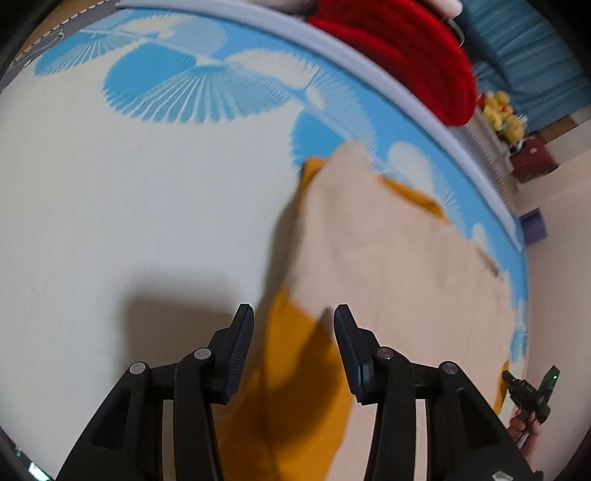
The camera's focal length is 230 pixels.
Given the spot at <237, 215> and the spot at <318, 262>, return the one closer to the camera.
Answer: The spot at <318, 262>
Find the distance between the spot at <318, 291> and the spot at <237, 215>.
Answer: 89mm
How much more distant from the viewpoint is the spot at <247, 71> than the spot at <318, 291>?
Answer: 86mm
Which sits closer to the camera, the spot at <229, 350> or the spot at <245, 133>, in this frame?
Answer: The spot at <229, 350>
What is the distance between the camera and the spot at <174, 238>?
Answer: 151mm
